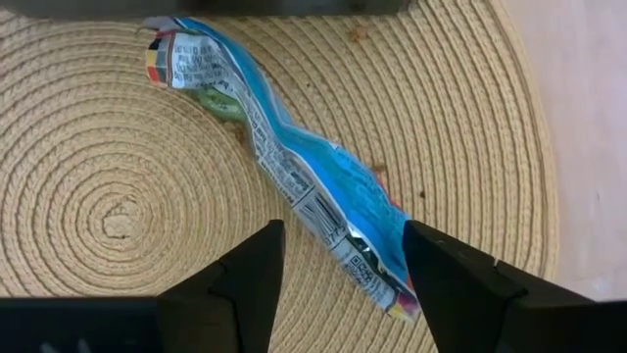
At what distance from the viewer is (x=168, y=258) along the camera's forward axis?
0.126 m

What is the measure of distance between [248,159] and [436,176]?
0.079 m

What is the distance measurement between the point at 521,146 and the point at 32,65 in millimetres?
203

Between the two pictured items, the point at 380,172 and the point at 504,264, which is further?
the point at 380,172

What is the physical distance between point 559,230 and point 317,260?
0.109 metres

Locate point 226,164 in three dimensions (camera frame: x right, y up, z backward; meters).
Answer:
(-0.035, 0.005, -0.127)

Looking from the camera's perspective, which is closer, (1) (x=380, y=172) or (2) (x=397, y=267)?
(2) (x=397, y=267)

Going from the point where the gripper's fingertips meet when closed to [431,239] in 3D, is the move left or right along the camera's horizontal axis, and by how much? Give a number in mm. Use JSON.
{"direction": "right", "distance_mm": 22}

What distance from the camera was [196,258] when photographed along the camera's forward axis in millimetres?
127

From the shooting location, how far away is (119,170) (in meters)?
0.124

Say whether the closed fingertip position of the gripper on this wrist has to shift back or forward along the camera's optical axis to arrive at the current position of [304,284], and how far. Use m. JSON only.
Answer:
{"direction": "forward", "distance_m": 0.021}

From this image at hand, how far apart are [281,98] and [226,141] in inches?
1.11

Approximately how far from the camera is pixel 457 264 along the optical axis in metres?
0.074

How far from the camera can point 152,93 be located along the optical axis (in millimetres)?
125

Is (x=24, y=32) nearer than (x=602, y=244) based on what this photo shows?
Yes

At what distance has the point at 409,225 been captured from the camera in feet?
0.335

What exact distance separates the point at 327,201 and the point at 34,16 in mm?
131

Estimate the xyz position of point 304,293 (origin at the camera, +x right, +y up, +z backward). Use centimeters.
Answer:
(-0.4, -4.8, -13.0)

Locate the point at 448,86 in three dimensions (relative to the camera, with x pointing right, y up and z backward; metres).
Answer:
(0.057, 0.039, -0.134)

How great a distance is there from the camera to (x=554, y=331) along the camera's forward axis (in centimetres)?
4.8

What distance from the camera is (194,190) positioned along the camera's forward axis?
127 millimetres

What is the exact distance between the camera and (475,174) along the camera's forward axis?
136mm

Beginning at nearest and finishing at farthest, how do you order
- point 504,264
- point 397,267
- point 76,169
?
point 504,264, point 397,267, point 76,169

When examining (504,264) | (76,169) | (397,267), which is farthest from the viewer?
(76,169)

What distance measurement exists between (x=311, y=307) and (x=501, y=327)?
0.083 meters

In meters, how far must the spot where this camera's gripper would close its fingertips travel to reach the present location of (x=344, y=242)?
0.008

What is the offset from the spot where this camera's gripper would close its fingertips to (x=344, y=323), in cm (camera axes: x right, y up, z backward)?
(0.2, -4.2, -2.3)
